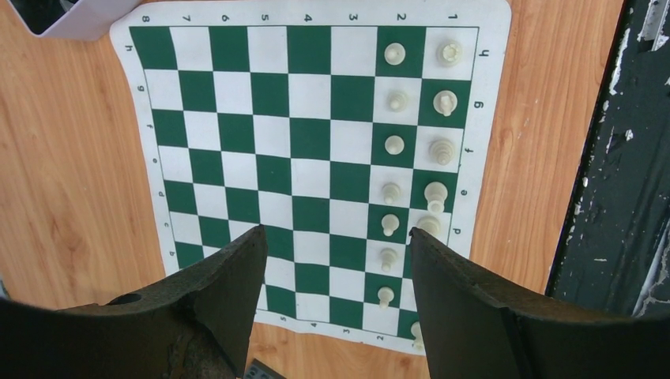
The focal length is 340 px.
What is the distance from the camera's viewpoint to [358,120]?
0.292m

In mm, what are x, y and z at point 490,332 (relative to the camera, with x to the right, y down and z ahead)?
(31, 29, 70)

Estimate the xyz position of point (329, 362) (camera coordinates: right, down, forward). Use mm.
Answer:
(-13, 198, 398)

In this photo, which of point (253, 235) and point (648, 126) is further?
point (648, 126)

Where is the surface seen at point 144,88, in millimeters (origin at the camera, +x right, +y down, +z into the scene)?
(-191, -102, 330)

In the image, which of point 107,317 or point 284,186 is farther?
point 284,186

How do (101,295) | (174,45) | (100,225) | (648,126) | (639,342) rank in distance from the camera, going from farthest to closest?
(101,295) → (100,225) → (174,45) → (648,126) → (639,342)

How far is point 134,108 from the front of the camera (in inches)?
13.43

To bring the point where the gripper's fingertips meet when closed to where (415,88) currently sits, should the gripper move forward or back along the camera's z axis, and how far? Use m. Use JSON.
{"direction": "forward", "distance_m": 0.122}

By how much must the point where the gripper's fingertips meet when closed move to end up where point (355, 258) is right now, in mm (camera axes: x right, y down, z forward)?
(15, 48, 190)

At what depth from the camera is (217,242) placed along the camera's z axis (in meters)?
0.375

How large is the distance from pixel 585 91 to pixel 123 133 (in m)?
0.423

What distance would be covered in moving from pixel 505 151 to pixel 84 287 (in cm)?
54.1

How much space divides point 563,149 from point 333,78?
190 millimetres

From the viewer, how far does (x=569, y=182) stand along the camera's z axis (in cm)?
26.9

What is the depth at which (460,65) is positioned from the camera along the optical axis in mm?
258

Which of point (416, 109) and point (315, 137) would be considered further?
point (315, 137)

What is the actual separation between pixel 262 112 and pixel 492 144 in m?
0.199

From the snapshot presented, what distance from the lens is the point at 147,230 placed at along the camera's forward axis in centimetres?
39.6

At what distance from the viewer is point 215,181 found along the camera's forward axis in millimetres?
349

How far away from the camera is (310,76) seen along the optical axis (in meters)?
0.288

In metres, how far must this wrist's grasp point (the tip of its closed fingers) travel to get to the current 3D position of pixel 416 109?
0.166

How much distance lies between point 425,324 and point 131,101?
1.165 feet

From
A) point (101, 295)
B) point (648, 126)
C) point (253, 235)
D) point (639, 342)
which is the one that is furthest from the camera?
point (101, 295)

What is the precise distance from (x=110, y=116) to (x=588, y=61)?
17.03 inches

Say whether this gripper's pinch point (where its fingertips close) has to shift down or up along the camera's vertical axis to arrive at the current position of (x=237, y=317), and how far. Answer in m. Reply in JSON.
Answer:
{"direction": "down", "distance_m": 0.020}

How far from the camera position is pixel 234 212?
13.99 inches
